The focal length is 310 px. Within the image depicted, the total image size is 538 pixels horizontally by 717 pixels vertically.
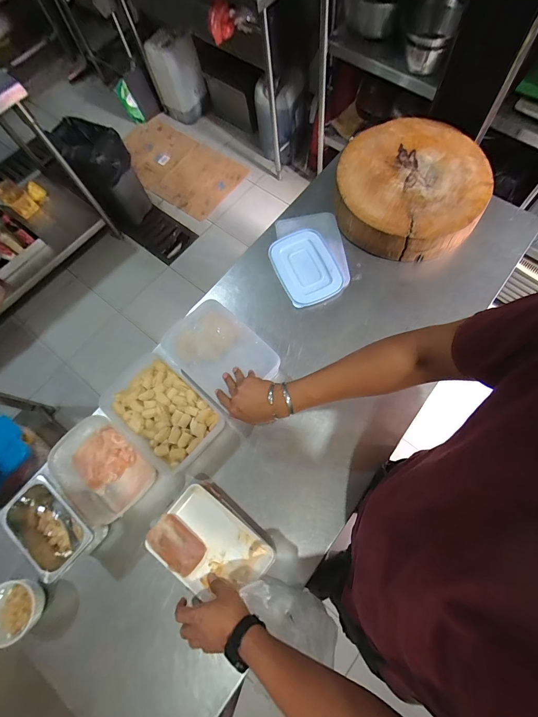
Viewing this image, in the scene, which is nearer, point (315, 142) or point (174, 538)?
point (174, 538)

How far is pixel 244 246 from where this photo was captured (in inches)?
73.36

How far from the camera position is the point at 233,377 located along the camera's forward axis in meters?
0.667

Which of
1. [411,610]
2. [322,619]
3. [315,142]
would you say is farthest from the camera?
[315,142]

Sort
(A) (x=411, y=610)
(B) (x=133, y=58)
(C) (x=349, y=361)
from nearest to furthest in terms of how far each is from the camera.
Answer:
(A) (x=411, y=610), (C) (x=349, y=361), (B) (x=133, y=58)

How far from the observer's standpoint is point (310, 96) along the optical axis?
185.5cm

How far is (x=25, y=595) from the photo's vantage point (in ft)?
1.960

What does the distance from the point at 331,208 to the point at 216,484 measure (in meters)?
0.768

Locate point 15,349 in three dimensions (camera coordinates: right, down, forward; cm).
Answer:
(-133.7, -2.9, 181.5)

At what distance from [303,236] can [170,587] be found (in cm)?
85.3

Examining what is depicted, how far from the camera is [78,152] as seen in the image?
1602 mm

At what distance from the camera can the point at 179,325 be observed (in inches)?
28.63

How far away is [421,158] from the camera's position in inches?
31.54

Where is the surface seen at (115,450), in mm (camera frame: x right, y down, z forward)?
(-327, 206, 698)

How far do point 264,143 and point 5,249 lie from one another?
1516 mm

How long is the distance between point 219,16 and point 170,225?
0.943 metres

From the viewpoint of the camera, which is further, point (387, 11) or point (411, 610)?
point (387, 11)

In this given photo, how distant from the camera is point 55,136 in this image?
1.717 meters

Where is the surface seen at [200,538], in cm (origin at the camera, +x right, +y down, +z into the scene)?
(-13.0, 35.7, 60.6)

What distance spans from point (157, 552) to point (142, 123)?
2.555 m

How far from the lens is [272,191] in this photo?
2.003m

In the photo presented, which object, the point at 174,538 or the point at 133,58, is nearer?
the point at 174,538

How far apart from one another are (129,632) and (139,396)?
0.449 m
